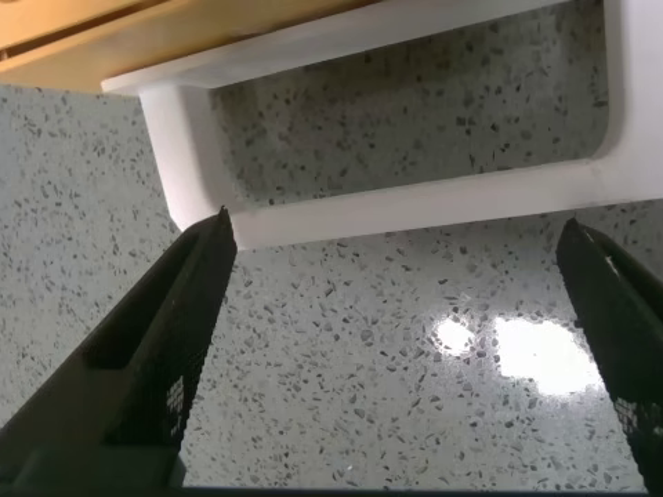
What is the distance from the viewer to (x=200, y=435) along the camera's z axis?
220mm

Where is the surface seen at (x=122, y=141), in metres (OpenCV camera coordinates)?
(-0.088, -0.045, 0.196)

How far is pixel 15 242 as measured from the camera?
0.23m

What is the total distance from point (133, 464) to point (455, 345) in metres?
0.13

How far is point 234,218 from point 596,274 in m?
0.10

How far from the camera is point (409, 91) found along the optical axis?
153 mm

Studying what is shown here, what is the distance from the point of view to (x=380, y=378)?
0.18m

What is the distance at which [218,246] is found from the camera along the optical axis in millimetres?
116

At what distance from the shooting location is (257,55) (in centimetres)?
11.8

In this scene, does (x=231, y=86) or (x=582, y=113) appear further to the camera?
(x=231, y=86)

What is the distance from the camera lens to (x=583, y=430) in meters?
0.16

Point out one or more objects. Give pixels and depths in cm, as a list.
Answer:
- white handle (446, 206): 11.7 cm

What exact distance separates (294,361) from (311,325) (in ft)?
0.06

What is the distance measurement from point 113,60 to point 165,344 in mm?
77

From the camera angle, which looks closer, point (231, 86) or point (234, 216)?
point (234, 216)

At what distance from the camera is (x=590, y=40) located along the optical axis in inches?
5.21

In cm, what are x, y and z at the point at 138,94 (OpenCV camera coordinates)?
(-5.7, -4.6, 13.7)
